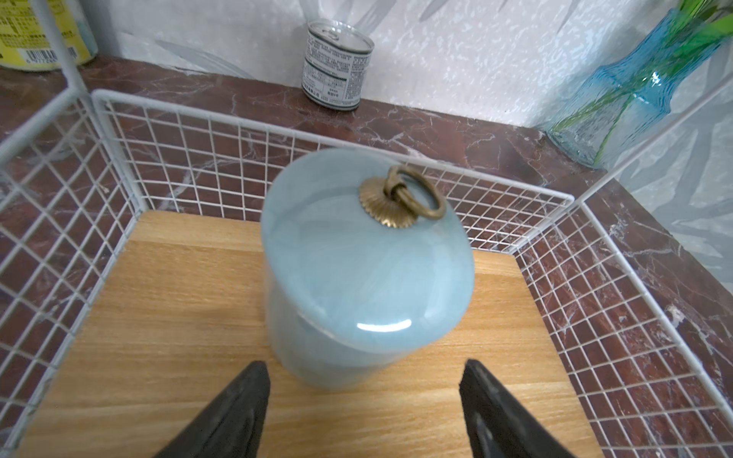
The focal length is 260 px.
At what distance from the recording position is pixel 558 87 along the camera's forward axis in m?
0.478

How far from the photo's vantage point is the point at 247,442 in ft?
0.268

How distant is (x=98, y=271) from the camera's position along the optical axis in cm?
13.3

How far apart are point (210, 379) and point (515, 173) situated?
0.401m

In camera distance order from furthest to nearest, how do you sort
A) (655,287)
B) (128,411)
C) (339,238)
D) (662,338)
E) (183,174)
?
(655,287)
(662,338)
(183,174)
(128,411)
(339,238)

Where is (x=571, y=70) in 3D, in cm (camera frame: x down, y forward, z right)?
(-26.4, 45.8, 36.9)

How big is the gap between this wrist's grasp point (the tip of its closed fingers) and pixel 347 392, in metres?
0.053

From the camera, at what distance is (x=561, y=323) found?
0.234 m

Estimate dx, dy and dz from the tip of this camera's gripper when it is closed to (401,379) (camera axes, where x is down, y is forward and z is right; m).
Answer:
(0.032, 0.054, 0.021)

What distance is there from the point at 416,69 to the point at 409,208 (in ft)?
1.205

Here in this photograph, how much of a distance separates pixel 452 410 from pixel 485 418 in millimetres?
88

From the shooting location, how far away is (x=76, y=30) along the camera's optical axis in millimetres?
212

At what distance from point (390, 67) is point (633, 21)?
1.361 ft

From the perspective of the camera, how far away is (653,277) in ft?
1.064

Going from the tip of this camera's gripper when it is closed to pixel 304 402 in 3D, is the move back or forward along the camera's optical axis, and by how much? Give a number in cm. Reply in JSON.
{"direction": "forward", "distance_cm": 3.3}

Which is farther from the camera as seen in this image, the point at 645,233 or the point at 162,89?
the point at 645,233

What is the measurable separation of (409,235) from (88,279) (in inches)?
6.95

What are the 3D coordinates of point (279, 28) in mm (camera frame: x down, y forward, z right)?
(-213, 291, -97)

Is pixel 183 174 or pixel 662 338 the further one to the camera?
pixel 662 338

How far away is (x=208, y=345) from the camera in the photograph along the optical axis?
129mm

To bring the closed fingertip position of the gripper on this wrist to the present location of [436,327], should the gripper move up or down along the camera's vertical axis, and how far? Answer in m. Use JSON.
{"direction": "up", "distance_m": 0.024}

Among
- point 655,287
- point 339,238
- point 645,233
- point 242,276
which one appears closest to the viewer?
point 339,238

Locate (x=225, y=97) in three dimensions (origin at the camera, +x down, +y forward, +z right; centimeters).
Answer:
(-12.3, 25.8, -14.1)

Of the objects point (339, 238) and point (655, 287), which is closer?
point (339, 238)

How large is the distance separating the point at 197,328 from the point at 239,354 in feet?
0.082

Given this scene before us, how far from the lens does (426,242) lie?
0.263 feet

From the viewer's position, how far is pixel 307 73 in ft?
0.953
